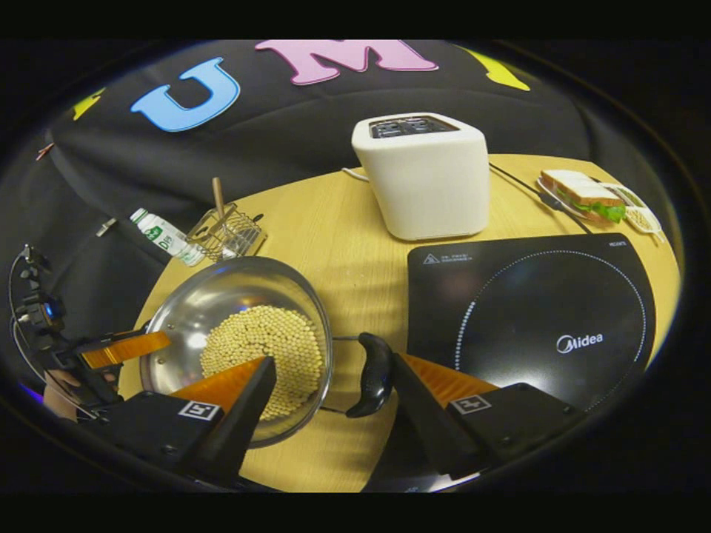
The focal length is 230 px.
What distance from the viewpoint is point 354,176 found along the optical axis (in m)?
0.44

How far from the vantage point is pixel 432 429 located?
0.212 ft

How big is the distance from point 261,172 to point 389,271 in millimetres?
616

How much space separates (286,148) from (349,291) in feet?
1.90

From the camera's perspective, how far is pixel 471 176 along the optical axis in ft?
0.56

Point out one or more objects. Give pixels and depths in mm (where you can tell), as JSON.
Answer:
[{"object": "pot", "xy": [207, 303], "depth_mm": 249}, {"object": "black induction cooktop", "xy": [533, 317]}, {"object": "plate", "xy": [551, 193]}, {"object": "white toaster", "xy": [424, 175], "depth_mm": 179}]

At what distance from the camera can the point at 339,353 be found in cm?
21.8

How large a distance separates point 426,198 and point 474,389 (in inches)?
7.44

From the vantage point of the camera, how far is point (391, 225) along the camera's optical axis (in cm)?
26.3

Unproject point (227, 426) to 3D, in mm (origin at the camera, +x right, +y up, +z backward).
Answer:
(-46, -69, -51)

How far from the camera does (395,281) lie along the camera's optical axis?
253mm

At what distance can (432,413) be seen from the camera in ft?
0.23

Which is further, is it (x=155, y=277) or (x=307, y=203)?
(x=155, y=277)

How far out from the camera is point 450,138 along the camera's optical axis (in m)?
0.14

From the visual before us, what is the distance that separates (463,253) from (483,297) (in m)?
0.05

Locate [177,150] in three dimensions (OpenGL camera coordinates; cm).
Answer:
(-51.1, 43.0, -39.8)

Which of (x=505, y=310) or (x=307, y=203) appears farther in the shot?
(x=307, y=203)

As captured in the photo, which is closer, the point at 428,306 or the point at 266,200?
the point at 428,306
